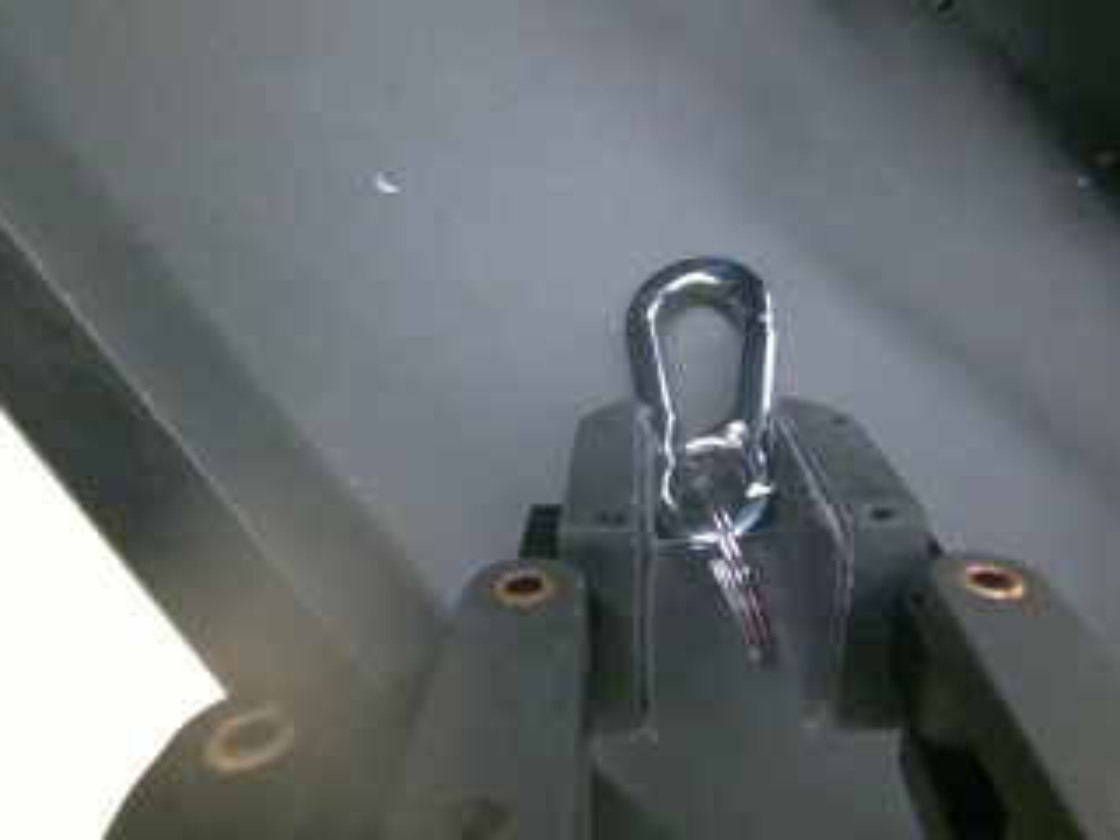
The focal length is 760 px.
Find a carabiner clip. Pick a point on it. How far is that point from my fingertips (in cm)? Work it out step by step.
Where the fingertips would meet: pixel (702, 463), depth ~ 11.2 cm
Carabiner clip: pixel (708, 281), depth ~ 11.4 cm
Forward = object depth - fingertip depth = 11.4 - 11.2 = 0.2 cm
Right of the fingertips ~ 0.1 cm
Down from the fingertips ~ -2.7 cm
Distance = sqrt(forward**2 + right**2 + down**2) = sqrt(0.2**2 + 0.1**2 + (-2.7)**2) = 2.7 cm
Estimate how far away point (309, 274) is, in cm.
13.1
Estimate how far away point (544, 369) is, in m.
0.128
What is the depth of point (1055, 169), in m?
0.126
